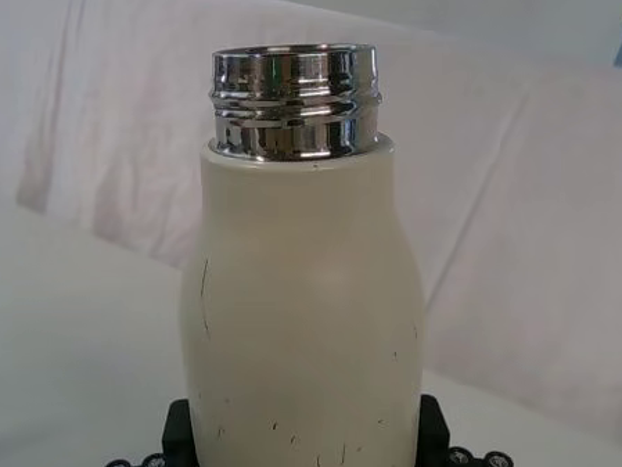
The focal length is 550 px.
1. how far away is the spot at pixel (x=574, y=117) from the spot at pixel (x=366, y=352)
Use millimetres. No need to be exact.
The distance is about 452 mm.
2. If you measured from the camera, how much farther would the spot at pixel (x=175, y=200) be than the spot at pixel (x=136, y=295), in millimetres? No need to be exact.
Approximately 134 mm.
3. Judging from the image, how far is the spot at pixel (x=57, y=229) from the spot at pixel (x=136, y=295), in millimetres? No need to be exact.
The distance is about 188 mm.
